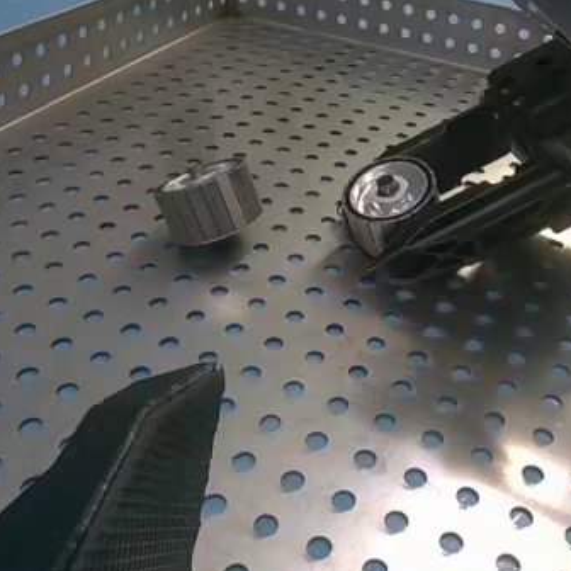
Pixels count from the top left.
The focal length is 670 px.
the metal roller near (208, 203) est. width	3.4 centimeters.
